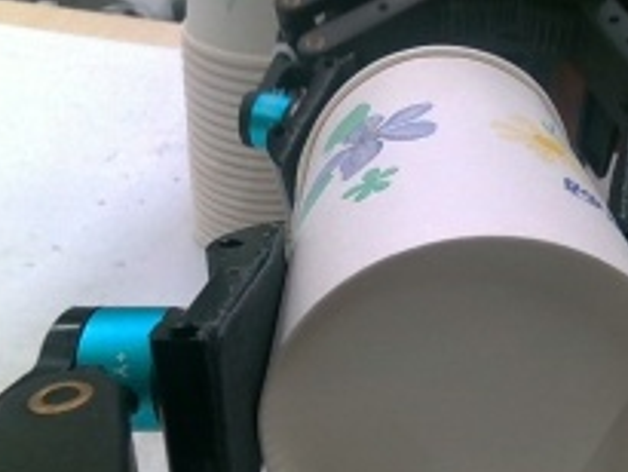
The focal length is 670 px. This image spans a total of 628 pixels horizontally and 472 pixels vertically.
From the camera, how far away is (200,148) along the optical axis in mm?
294

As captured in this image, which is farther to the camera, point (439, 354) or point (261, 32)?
point (261, 32)

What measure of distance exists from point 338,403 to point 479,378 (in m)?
0.017

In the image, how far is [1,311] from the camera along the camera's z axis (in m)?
0.285

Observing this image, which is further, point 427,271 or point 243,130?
point 243,130

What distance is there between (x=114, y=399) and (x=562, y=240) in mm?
52

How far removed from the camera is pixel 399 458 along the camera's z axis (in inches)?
3.23

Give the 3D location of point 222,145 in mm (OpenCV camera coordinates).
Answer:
(-37, -37, 283)

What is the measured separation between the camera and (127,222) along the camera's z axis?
343 millimetres

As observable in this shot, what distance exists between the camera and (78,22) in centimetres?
63.2

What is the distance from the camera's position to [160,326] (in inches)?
3.17

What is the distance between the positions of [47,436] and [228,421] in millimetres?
19

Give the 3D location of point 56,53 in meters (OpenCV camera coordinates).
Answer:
(-0.189, -0.135, 0.528)

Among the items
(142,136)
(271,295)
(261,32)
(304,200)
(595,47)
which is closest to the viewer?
(271,295)

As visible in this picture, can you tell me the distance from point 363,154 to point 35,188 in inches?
11.99

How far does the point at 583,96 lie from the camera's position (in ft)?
0.603

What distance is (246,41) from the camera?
0.847 feet

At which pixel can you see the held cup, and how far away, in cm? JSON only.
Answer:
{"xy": [467, 347], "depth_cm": 7.7}
